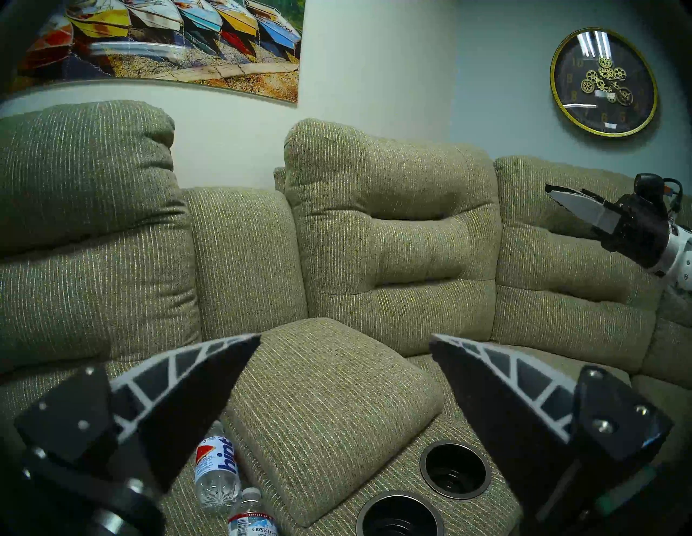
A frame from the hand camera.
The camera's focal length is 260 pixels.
depth of the spot at pixel (112, 210)
I need it in cm. Round it. Answer in a sentence.

The spot at pixel (112, 210) sits about 37 cm away.

distance from camera to the spot at pixel (202, 481)? I need it in cm. Round it. Tell me briefly.

Around 31 cm.

Need to know the nearer one: the spot at pixel (462, 41) or the spot at pixel (229, 45). Answer in a sentence.

It looks like the spot at pixel (229, 45) is nearer.

Can you measure the spot at pixel (229, 45) to the spot at pixel (471, 242)? I need it in cm. Round it. Tell me briefly.

Approximately 101 cm.

Find the real distance, not the image one, between the spot at pixel (112, 210) and the spot at pixel (312, 205). I need it in cm. Round it. Tell me briefly.

About 44 cm apart.

distance camera the spot at pixel (471, 242)
I need it in cm. Round it. Answer in a sentence.

Its depth is about 81 cm.

depth from camera for the spot at pixel (266, 38)
I need it in cm. Round it. Tell me briefly.

Somewhere near 79 cm.

